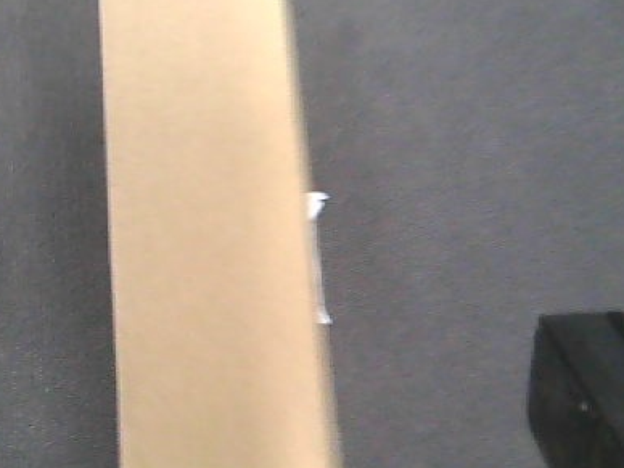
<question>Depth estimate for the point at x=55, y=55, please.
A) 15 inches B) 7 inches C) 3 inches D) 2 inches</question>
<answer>A</answer>
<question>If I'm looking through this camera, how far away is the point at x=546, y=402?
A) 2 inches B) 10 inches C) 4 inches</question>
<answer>C</answer>
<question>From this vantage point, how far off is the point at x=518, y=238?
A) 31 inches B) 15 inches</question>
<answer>B</answer>
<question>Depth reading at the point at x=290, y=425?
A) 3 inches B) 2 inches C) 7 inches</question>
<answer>C</answer>
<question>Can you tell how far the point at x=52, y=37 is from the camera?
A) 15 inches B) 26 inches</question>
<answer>A</answer>
